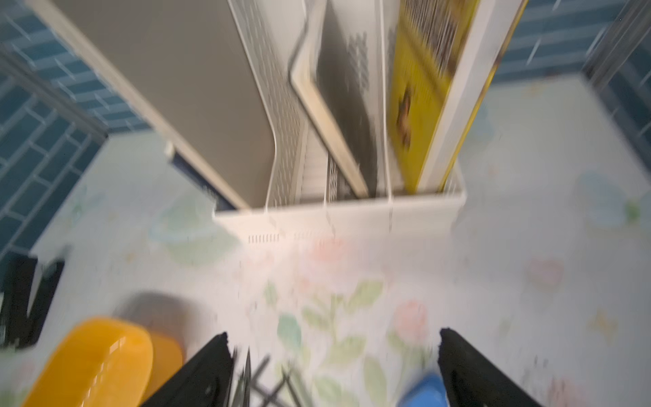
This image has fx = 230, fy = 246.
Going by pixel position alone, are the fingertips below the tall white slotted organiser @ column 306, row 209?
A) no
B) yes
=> B) yes
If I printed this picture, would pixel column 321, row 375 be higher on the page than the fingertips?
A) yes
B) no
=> B) no
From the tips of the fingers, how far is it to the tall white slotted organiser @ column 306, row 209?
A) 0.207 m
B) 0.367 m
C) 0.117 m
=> A) 0.207 m
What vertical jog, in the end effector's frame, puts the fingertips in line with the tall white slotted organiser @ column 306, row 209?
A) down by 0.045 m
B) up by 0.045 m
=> A) down by 0.045 m
